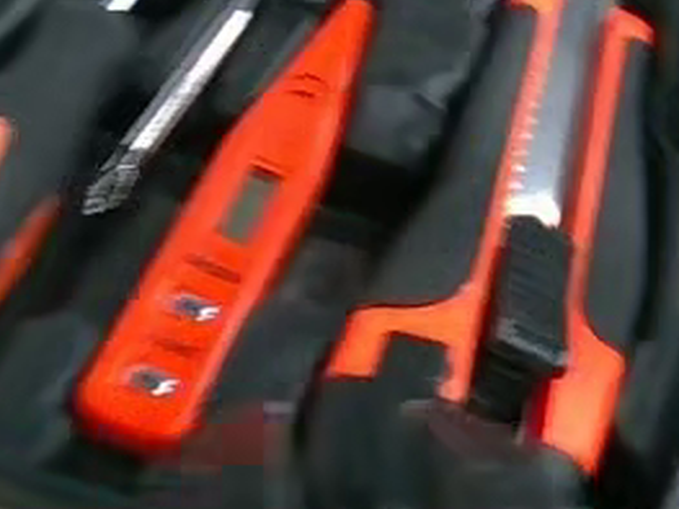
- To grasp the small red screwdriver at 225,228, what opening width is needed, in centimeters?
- I'd say 1.8 centimeters.
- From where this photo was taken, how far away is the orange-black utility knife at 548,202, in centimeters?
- The camera is 15.1 centimeters from the orange-black utility knife at 548,202.
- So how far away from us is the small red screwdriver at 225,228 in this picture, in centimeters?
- Roughly 15.1 centimeters.
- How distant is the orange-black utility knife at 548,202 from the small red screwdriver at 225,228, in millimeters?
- ~48 millimeters
